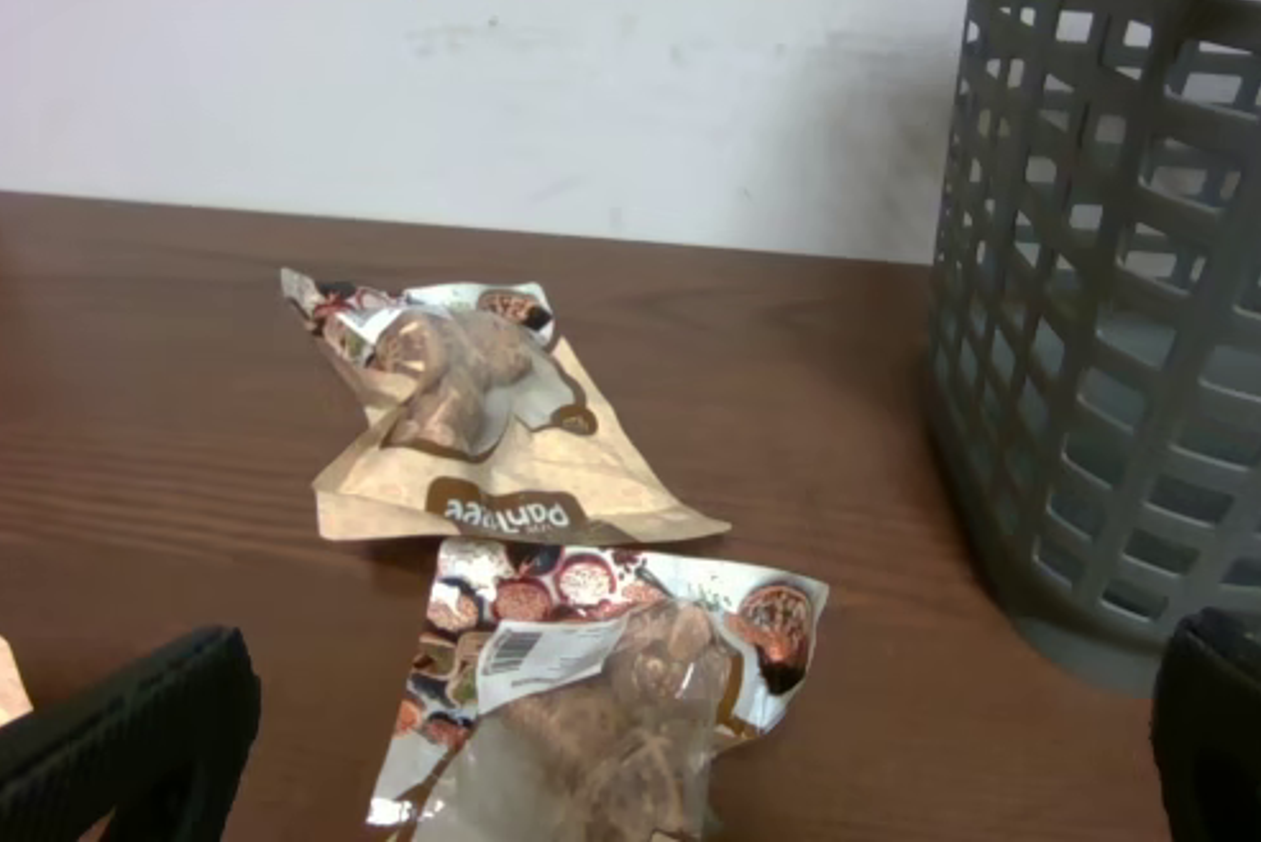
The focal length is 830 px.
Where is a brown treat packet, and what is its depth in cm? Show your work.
Location: (610, 661)
Edge pixels: (407, 687), (782, 715)
Span in pixels = √((782 - 407)² + (715 - 687)²) = 376 px
True span ≈ 12.0 cm
Depth = focal length · true span / span in pixels = 830 · 12.0 / 376 = 26.5 cm
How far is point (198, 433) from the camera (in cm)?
39.6
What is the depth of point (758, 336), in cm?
50.9
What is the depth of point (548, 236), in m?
0.618
